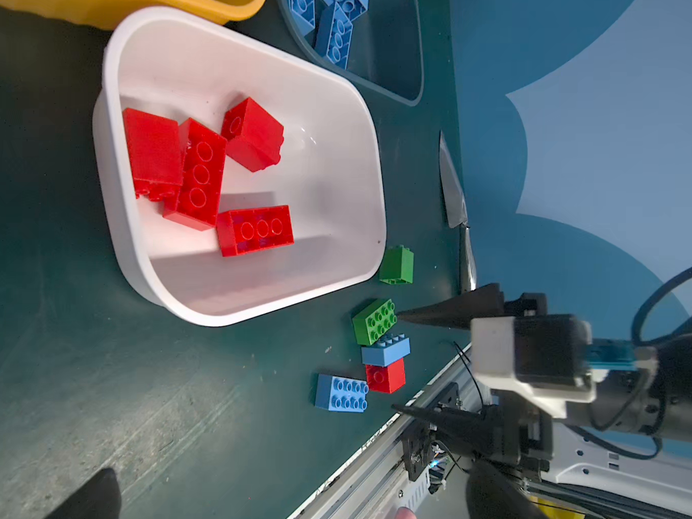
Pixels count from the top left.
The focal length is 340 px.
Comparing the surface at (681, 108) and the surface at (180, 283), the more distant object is the surface at (681, 108).
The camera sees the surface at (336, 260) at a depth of 348 millimeters.
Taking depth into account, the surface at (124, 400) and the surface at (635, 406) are 321 millimeters apart.
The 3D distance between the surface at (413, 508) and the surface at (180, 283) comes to 465 millimeters.
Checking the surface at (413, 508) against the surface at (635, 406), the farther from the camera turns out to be the surface at (413, 508).
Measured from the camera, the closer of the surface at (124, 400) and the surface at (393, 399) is the surface at (124, 400).
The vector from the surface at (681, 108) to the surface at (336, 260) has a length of 619 millimeters.
